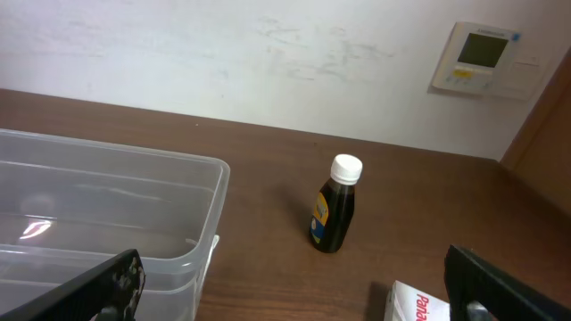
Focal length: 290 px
- From the gripper's fingertips, what is the position of the dark bottle, in centimeters? Axes: x forward, y left, z up.
= (21.8, -5.4, -2.9)
